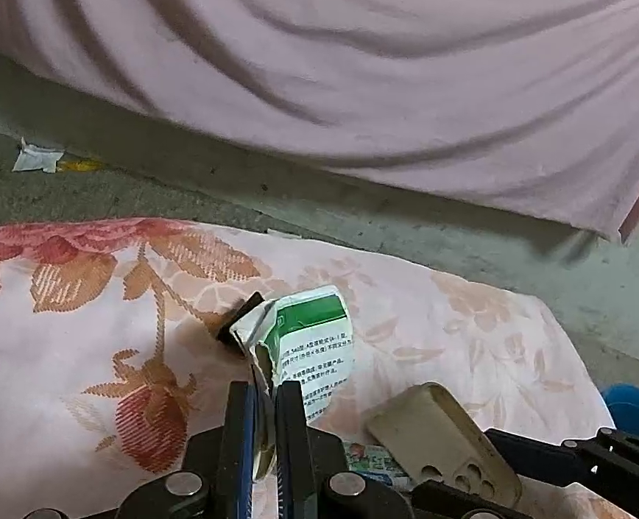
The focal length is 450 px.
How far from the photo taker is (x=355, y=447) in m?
0.167

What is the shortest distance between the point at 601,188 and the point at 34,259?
49.24 inches

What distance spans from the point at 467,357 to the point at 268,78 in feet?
2.473

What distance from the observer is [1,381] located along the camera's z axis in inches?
4.49

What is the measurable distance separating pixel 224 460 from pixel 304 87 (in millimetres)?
876

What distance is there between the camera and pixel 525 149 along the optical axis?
0.971 m

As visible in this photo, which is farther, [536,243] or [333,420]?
[536,243]

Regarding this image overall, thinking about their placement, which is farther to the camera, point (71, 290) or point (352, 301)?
point (352, 301)

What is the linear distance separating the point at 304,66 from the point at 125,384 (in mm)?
830

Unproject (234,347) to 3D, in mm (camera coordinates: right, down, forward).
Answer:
(-34, 36, 178)

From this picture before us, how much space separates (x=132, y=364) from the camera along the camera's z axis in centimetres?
14.7

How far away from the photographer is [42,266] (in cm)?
16.0

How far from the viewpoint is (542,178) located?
1.014 m

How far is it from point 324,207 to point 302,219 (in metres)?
0.066

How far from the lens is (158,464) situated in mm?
122

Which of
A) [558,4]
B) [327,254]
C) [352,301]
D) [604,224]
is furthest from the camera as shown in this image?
[604,224]

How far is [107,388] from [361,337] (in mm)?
120

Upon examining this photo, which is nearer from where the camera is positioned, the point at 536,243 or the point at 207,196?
the point at 207,196

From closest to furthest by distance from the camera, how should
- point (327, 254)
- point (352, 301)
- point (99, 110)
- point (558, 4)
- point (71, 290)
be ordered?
1. point (71, 290)
2. point (352, 301)
3. point (327, 254)
4. point (558, 4)
5. point (99, 110)

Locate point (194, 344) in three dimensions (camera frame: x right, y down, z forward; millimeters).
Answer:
(-48, 33, 168)

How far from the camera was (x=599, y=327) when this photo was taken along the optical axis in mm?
1466

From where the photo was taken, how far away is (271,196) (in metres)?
1.128

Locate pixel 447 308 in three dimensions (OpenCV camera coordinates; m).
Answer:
(0.075, 0.027, 0.254)
